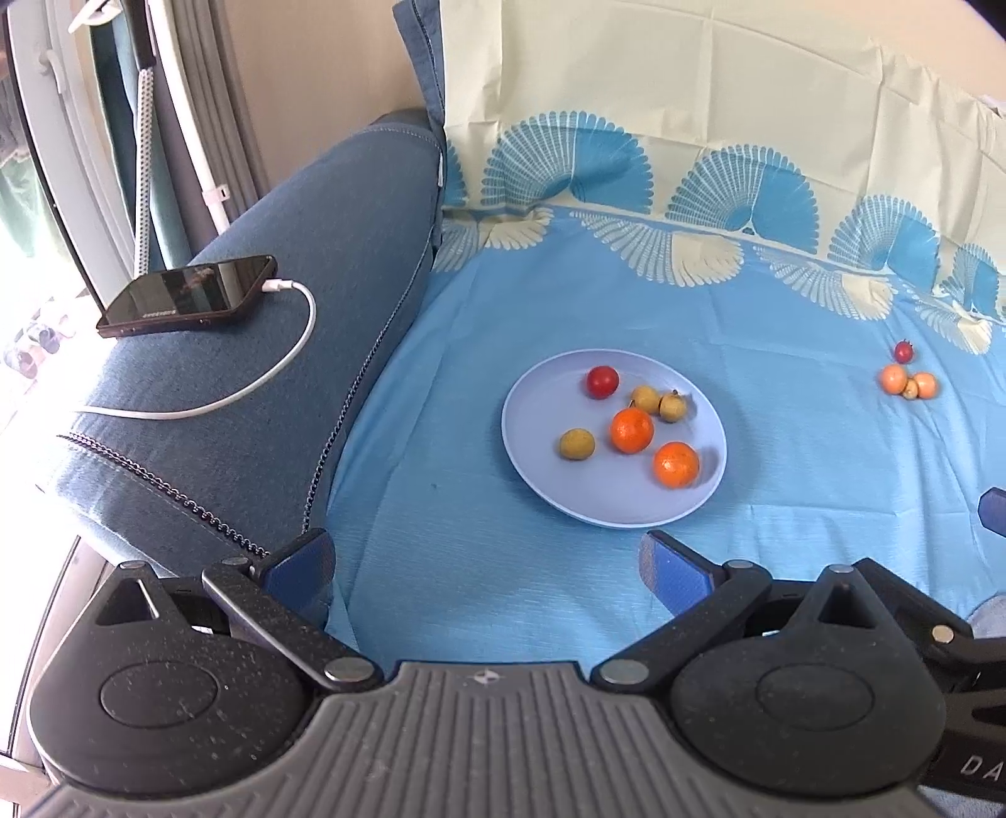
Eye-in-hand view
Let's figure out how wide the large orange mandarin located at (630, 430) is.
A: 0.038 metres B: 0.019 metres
A
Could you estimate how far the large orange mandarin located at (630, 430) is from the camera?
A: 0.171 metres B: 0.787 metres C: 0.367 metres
C
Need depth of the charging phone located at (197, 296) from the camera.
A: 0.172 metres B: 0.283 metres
B
